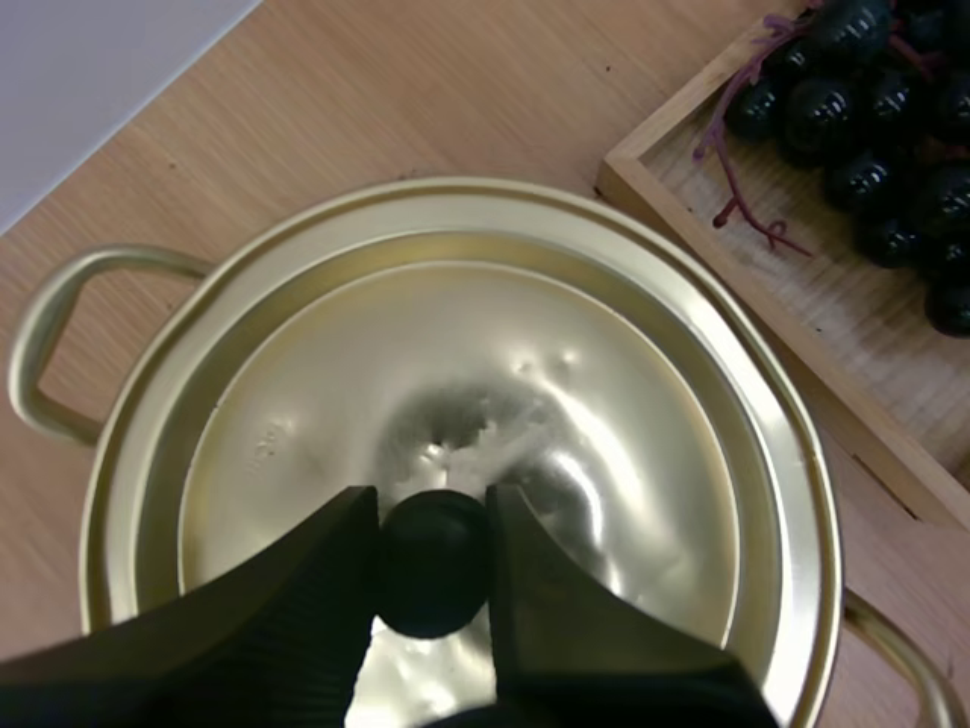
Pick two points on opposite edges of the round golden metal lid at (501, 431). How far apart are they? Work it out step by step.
Real size ≈ 16.6 cm
Edge pixels: (129, 380), (825, 477)
Size in the image = √((825 - 129)² + (477 - 380)²) = 703 px
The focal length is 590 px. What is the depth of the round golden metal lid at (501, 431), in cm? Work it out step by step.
Distance = focal length × real size / size in the image = 590 × 16.6 / 703 = 13.9 cm
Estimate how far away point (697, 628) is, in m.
0.134
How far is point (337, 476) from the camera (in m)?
0.141
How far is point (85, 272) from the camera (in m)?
0.132
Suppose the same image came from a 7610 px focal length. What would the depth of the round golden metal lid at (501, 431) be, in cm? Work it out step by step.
Distance = focal length × real size / size in the image = 7610 × 16.6 / 703 = 179.7 cm
